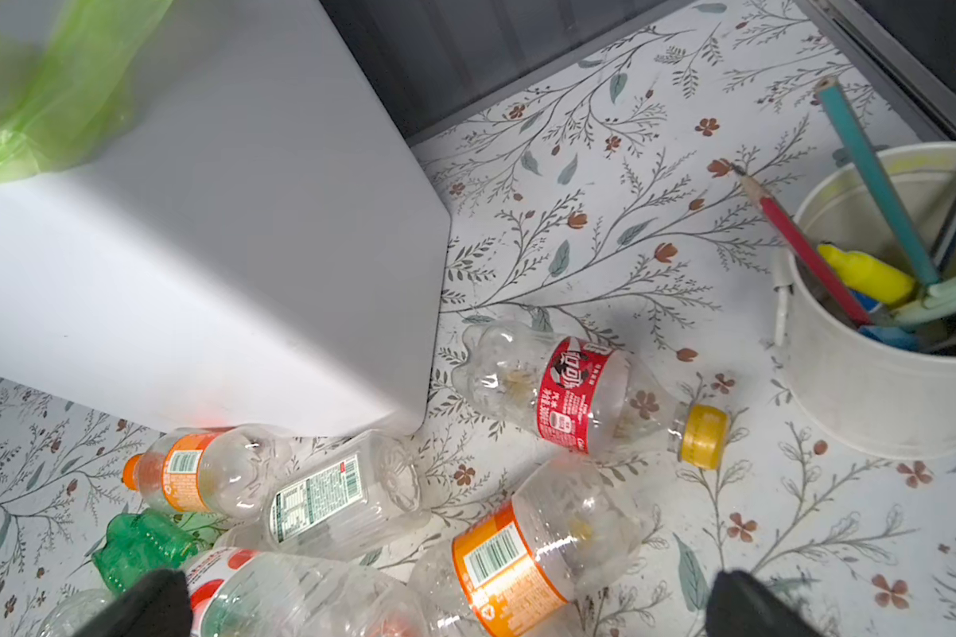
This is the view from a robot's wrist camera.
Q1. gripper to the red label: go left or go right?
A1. right

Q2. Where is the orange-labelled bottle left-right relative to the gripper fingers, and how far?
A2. 3 centimetres to the right

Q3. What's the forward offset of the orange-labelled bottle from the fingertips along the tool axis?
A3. approx. 12 centimetres

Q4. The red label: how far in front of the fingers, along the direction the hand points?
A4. approx. 18 centimetres

